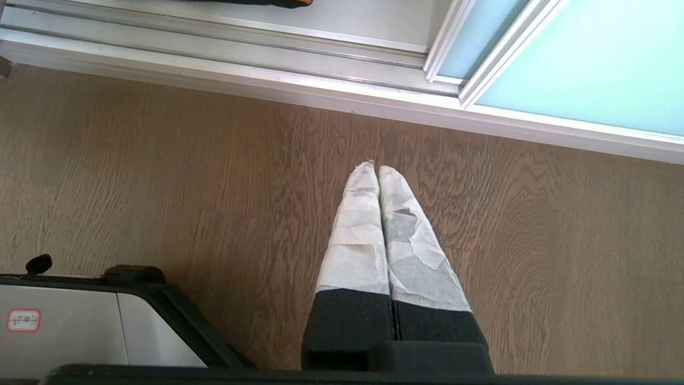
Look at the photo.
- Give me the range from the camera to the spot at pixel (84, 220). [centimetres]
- 61.4 centimetres
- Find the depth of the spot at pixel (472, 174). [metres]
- 0.628 metres
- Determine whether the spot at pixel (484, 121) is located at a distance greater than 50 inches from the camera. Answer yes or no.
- no
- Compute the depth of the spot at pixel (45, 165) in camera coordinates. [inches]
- 24.6 inches
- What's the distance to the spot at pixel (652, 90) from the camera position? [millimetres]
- 443 millimetres
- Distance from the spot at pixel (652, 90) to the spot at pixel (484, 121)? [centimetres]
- 22.0 centimetres
